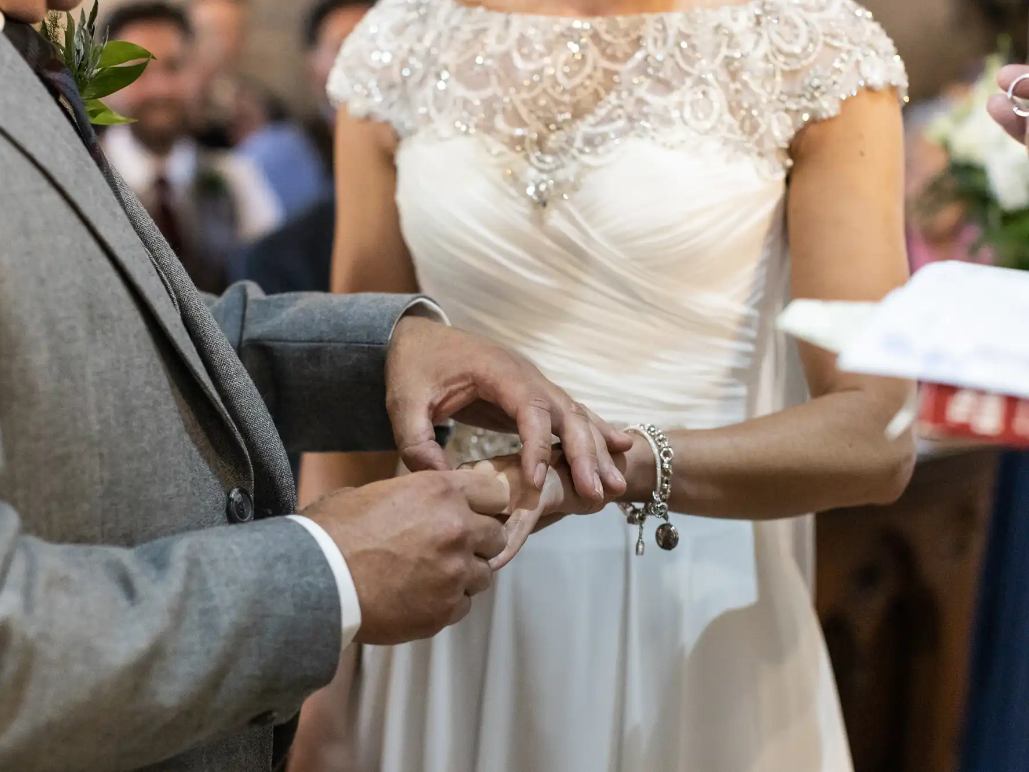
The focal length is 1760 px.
Q: Looking at this photo, what's the depth of the white shirt cuff at (339,577)?
A: 110.4 centimetres
